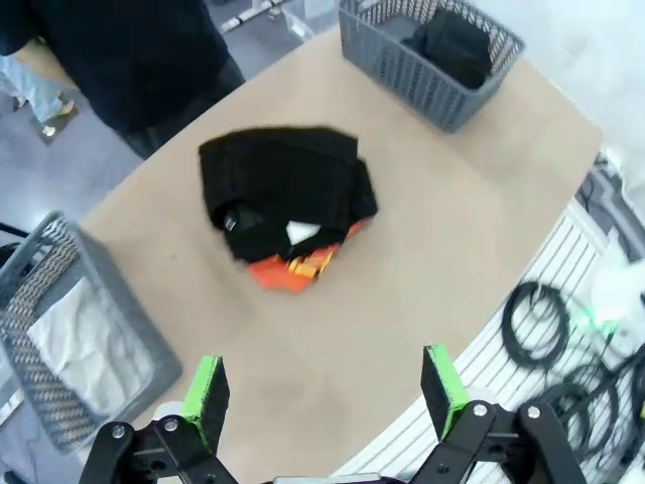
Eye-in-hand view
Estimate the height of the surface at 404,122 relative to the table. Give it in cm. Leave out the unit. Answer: 0.0
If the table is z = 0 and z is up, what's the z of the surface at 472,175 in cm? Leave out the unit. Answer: 0.0
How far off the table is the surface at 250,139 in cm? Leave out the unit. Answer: 11.5
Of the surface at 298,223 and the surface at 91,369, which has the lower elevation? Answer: surface at 298,223
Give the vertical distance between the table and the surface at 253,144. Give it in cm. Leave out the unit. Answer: 11.6
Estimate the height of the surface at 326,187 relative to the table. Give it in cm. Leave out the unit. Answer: 9.6
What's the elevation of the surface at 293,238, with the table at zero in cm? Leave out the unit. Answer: 8.0
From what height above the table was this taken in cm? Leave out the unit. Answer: 53.0
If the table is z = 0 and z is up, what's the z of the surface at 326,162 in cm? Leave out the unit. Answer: 9.4
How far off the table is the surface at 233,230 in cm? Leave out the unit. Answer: 9.2
